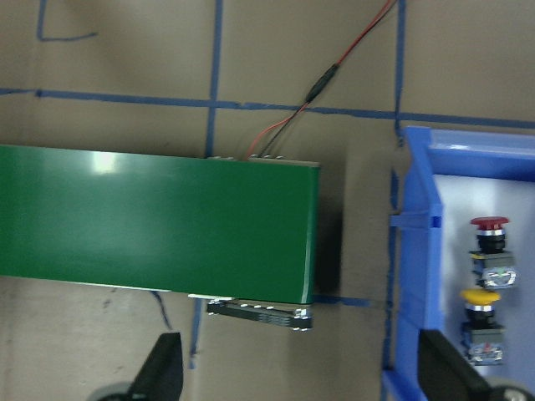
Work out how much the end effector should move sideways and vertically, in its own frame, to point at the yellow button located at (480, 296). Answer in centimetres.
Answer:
Right by 21.7 centimetres, down by 7.6 centimetres.
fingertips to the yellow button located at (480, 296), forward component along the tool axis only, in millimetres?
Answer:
About 257 millimetres.
